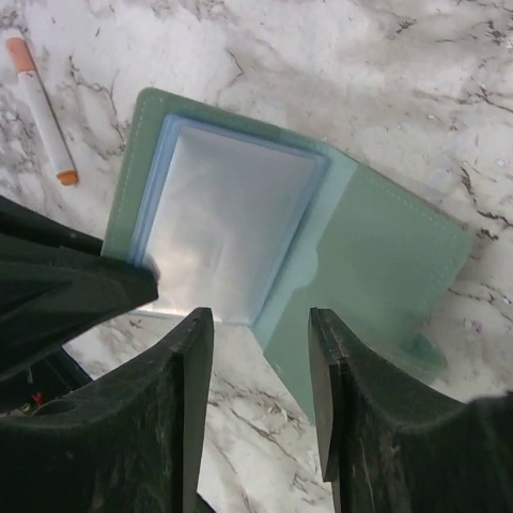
Operator: how far is the sage-green bifold card holder at column 275, row 232 off the gripper centerline, left or right (mm)?
Robot: 4 millimetres right
Operator: How far in the gripper's pointing direction does the sage-green bifold card holder at column 275, row 232 lie beyond the fingertips?
A. 36 millimetres
B. 174 millimetres
C. 103 millimetres
D. 61 millimetres
Robot: D
